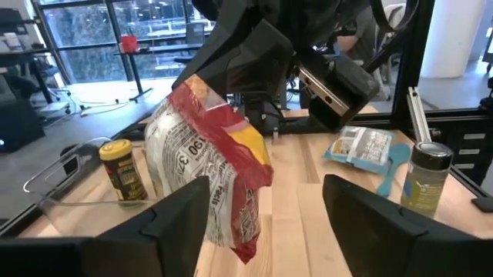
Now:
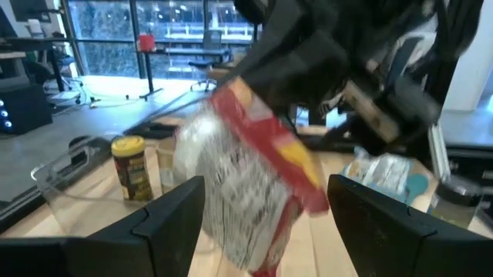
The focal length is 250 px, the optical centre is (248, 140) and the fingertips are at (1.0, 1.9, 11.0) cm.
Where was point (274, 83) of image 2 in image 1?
[229, 75]
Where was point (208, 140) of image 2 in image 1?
[167, 134]
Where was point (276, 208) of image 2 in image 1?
[228, 187]
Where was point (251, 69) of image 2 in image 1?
[205, 64]
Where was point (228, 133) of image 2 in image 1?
[185, 126]
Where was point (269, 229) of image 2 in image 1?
[226, 205]
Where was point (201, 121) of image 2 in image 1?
[161, 118]
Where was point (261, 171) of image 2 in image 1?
[215, 156]
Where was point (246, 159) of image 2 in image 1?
[202, 147]
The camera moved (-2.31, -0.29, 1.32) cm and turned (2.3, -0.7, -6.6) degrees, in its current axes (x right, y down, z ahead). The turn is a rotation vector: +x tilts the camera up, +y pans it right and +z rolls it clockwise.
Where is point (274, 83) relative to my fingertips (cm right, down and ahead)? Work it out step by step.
In image 1: (229, 75)
Lens distortion: small
Corrected for the turn = (229, 75) rotated by (-2.3, 0.7, 6.6) degrees = (239, 84)
Parallax in x = 239 - 274 = -35 px
Pixels from centre = 239 - 248 = -9 px
Depth = (focal length * move right - pixels from centre * move ahead) / parallax = (250 * (-2.31) - (-9) * 1.32) / (-35) = (-577.5 - (-11.88)) / (-35) = -565.62 / (-35) = 16.2 cm
Right of the camera = (x - centre x) * depth / focal length = (274 - 248) * 16.2 / 250 = 1.7 cm
Down from the camera = (y - centre y) * depth / focal length = (83 - 140) * 16.2 / 250 = -3.7 cm
From the fingertips = (right, down, depth) - fingertips = (1.7, -3.7, 16.2) - (1.0, 1.9, 11.0) = (0.7, -5.6, 5.2) cm
Between the fingers? no
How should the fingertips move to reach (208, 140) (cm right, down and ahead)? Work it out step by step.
In image 1: (167, 134)
Lens distortion: small
Corrected for the turn = (167, 134) rotated by (-2.3, 0.7, 6.6) degrees = (171, 135)
Parallax in x = 171 - 208 = -37 px
Pixels from centre = 171 - 248 = -77 px
Depth = (focal length * move right - pixels from centre * move ahead) / parallax = (250 * (-2.31) - (-77) * 1.32) / (-37) = (-577.5 - (-101.64)) / (-37) = -475.86 / (-37) = 12.9 cm
Right of the camera = (x - centre x) * depth / focal length = (208 - 248) * 12.9 / 250 = -2.1 cm
Down from the camera = (y - centre y) * depth / focal length = (140 - 140) * 12.9 / 250 = 0.0 cm
From the fingertips = (right, down, depth) - fingertips = (-2.1, 0.0, 12.9) - (1.0, 1.9, 11.0) = (-3.1, -1.9, 1.9) cm
Between the fingers? no
